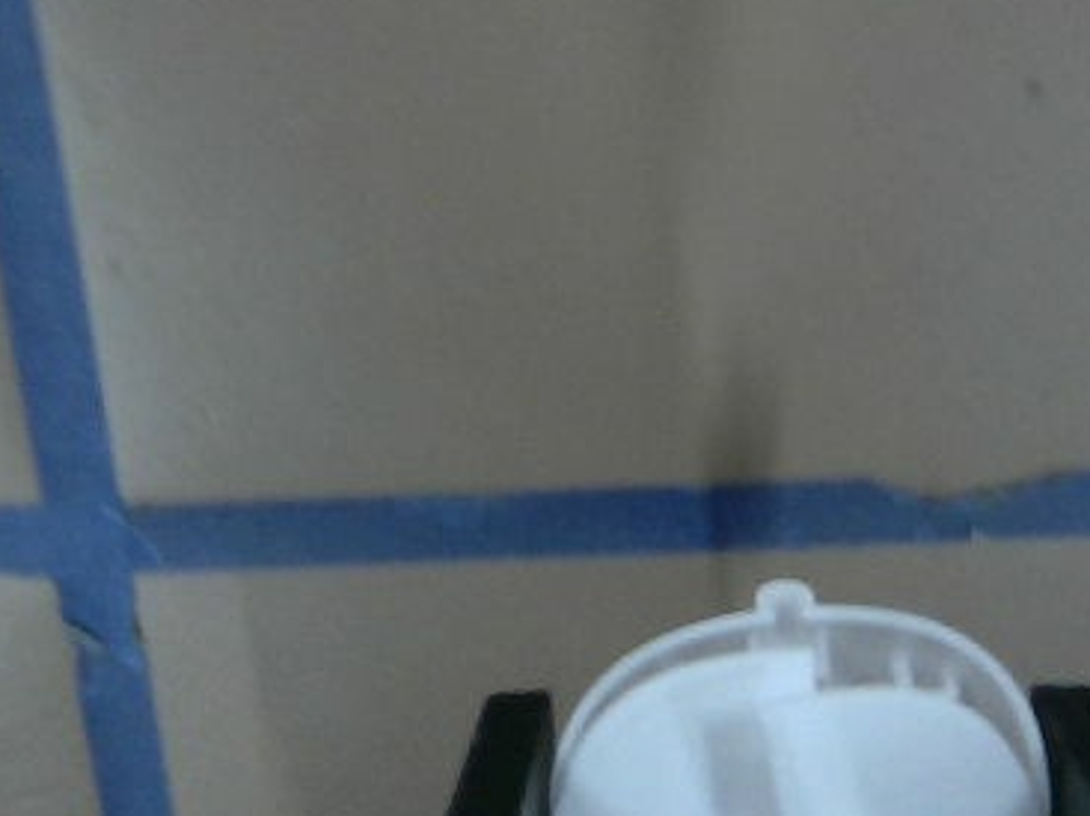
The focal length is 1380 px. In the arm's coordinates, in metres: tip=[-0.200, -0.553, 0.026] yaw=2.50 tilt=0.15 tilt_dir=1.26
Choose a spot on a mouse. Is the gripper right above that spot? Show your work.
Mouse: at (785, 802)
Going straight down, the gripper lands at: (787, 760)
Error right in the image ~ -0.002 m
Error up in the image ~ 0.010 m, after correcting for the viewing angle (in raw pixels, the point is below the landing spot)
Image right, in the arm's axes = (cos(yaw), sin(yaw)) = (cos(2.50), sin(2.50)) = (-0.801, 0.598)
Image up, in the arm's axes = (-sin(yaw), cos(yaw)) = (-0.598, -0.801)
Move = error right * image right + error up * image up = -0.002 * (-0.801, 0.598) + 0.010 * (-0.598, -0.801) = (-0.004, -0.009) m
Goal = tip + move = (-0.200, -0.553) + (-0.004, -0.009) = (-0.204, -0.562) m
Length of the move = sqrt((-0.004)**2 + (-0.009)**2) = 0.010 m
Lined up (within 0.02 m)? 0.010 < 0.02, so yes
